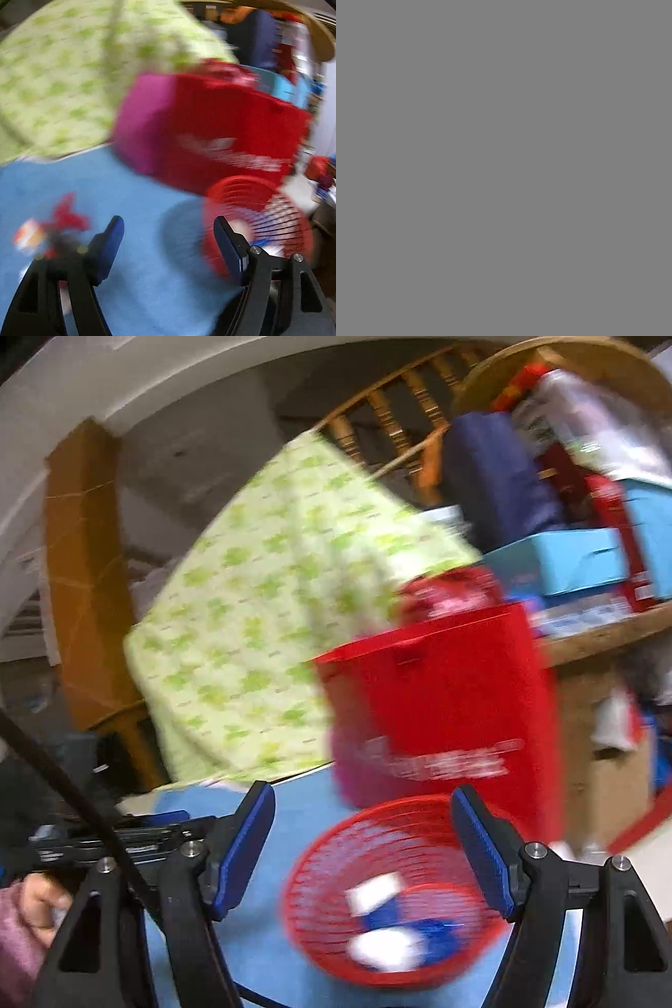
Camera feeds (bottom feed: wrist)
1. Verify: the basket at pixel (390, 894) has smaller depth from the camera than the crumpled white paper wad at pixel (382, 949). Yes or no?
No.
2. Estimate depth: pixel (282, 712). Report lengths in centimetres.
121cm from the camera.
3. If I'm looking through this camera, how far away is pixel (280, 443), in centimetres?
268cm from the camera.
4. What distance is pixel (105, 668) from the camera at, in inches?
Pixel (105, 668) sits about 44in away.
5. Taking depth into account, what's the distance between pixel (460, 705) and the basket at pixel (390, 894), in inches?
Best guess: 8in.
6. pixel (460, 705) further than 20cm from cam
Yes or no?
Yes.
